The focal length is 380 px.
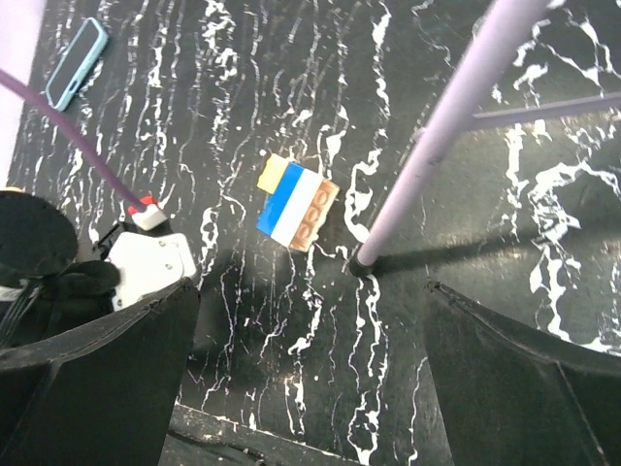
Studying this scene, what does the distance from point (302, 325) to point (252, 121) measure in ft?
0.70

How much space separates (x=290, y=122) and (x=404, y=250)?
0.563ft

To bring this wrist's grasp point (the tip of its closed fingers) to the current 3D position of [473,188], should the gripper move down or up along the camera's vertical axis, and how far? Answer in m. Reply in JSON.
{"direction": "up", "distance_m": 0.054}

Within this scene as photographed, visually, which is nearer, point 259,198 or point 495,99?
point 495,99

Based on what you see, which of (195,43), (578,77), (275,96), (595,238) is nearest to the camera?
(595,238)

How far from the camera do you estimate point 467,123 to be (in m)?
0.14

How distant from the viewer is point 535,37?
0.27 m

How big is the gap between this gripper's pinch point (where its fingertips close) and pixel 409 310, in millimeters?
154

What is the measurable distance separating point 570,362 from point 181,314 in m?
0.11

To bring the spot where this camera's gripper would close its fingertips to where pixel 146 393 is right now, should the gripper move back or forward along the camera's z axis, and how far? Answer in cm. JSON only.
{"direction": "back", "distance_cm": 4.6}

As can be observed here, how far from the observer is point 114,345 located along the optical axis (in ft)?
0.29

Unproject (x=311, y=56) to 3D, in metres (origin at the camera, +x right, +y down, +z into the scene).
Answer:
(0.001, -0.176, 0.371)

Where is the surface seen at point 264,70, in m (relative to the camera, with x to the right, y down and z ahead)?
(-0.049, -0.176, 0.401)

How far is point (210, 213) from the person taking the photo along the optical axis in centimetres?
40.4

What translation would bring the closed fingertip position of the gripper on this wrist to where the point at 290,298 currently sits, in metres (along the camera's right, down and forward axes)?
(-0.016, 0.034, 0.185)

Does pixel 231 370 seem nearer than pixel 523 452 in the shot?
No

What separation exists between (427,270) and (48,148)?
0.66m

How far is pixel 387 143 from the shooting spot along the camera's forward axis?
31.3 centimetres

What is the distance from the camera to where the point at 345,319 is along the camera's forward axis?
0.30 meters

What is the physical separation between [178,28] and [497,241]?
476 millimetres

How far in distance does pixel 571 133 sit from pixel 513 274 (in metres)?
0.10

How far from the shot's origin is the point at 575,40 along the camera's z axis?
10.03 inches

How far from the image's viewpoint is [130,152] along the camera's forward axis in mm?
502

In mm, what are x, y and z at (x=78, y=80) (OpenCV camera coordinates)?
(-371, -250, 599)

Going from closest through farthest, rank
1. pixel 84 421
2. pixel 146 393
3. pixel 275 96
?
pixel 84 421, pixel 146 393, pixel 275 96

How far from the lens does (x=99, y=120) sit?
0.56 m
